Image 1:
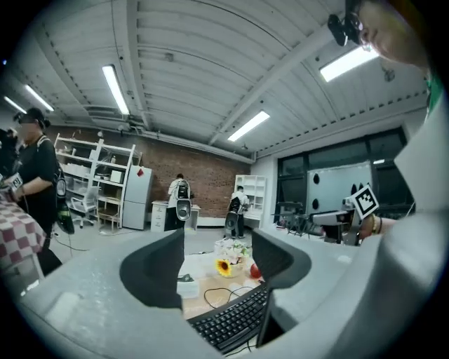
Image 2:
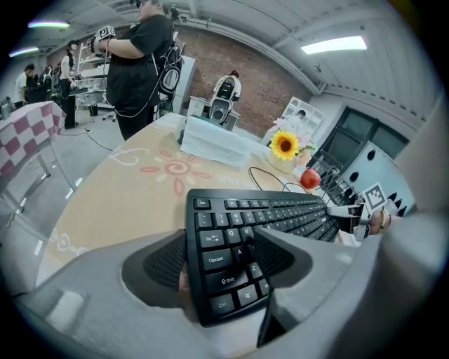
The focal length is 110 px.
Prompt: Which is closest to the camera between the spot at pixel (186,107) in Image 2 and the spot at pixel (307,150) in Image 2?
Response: the spot at pixel (307,150) in Image 2

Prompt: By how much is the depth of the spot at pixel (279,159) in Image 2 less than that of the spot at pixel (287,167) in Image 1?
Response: 9.2 ft

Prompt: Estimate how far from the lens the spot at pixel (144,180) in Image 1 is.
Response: 7.1 ft

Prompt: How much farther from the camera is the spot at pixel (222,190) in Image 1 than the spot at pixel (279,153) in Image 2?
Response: 11.2 ft

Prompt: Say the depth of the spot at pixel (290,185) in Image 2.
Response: 1.1 ft

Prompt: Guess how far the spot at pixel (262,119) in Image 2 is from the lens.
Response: 9.5 ft

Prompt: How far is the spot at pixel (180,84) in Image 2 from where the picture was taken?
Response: 5.6 ft

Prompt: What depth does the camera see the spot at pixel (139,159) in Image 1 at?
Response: 8.4 ft

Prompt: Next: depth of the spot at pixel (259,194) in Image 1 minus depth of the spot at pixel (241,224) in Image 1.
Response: 1.7 ft

